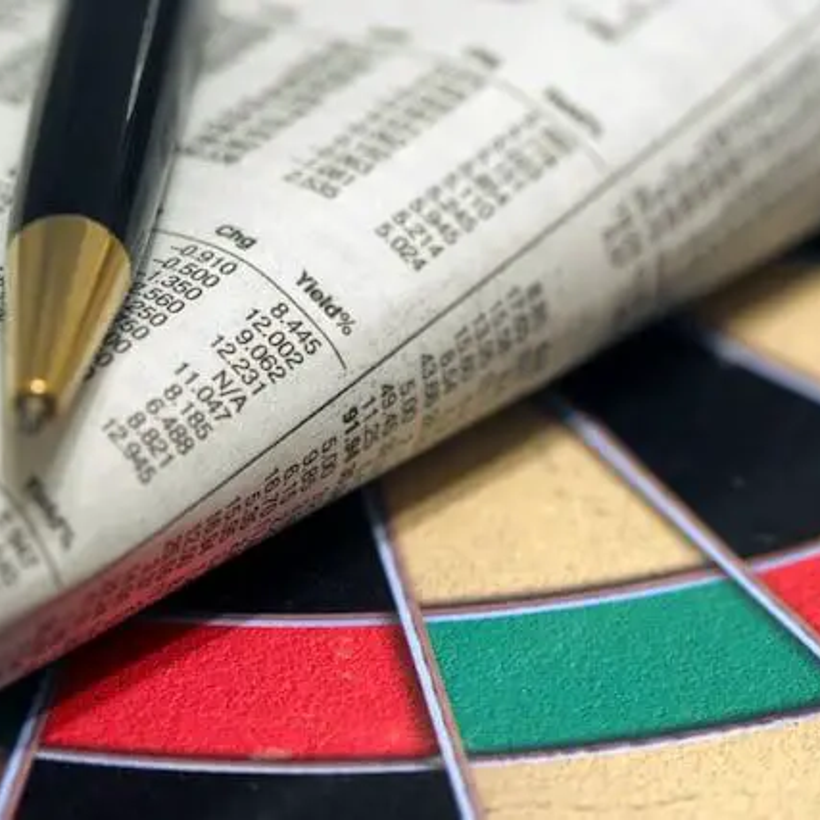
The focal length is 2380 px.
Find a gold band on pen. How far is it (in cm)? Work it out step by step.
Position in the image: (58, 310)
Opposite edges: (29, 431), (81, 217)
Size in the image = sqrt((81 - 29)**2 + (431 - 217)**2) = 220 px
True size ~ 1.6 cm
Depth = focal length * true size / size in the image = 2380 * 1.6 / 220 = 17.3 cm
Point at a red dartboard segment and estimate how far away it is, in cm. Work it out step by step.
Position in the image: (242, 694)
Opposite edges: (58, 694), (419, 694)
Size in the image = 419 - 58 = 361 px
True size ~ 2.8 cm
Depth = focal length * true size / size in the image = 2380 * 2.8 / 361 = 18.5 cm
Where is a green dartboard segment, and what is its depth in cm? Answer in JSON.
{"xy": [621, 671], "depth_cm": 18.7}
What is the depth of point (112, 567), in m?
0.177
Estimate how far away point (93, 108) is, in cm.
19.4
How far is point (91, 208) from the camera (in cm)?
18.4
